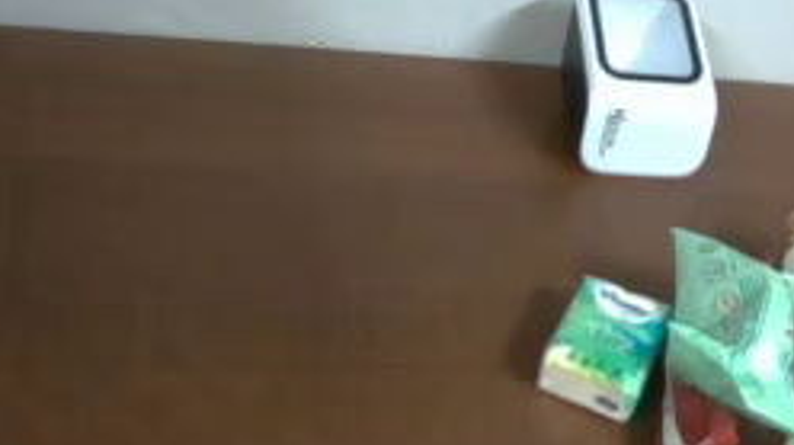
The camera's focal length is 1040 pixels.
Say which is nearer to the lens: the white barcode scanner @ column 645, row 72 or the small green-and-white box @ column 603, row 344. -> small green-and-white box
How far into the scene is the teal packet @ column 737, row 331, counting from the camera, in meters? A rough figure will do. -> 0.52
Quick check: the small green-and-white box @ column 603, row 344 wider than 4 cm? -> Yes.
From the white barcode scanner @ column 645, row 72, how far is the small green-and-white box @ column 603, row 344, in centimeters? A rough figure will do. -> 23
